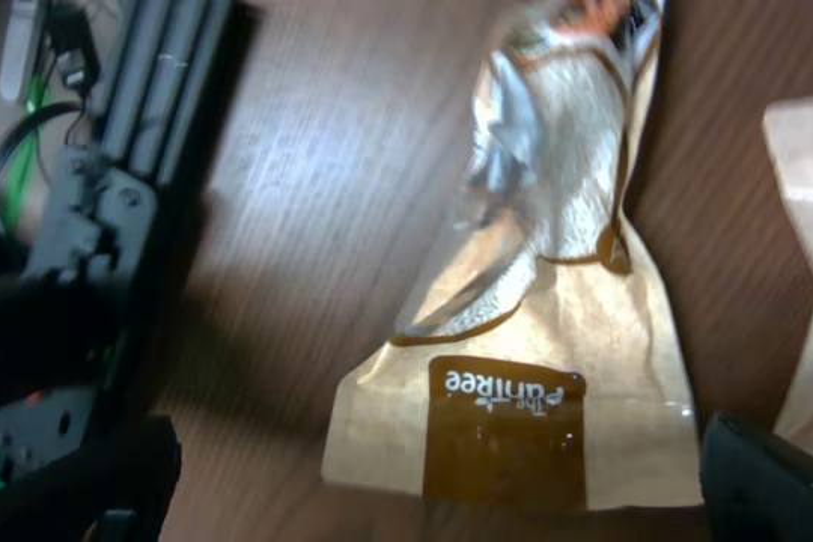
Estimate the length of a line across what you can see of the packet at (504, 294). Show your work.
Actual size ≈ 18.4 cm
Opposite edges: (495, 50), (512, 506)
Apparent size = √((512 − 495)² + (506 − 50)²) = 456 px
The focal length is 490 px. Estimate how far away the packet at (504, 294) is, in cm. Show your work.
Depth = focal length × actual size ÷ apparent size = 490 × 18.4 ÷ 456 = 19.8 cm
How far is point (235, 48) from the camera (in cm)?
25.9
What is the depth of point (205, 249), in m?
0.280
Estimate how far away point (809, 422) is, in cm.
20.8
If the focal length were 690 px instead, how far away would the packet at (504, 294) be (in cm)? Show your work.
Depth = focal length × actual size ÷ apparent size = 690 × 18.4 ÷ 456 = 27.8 cm
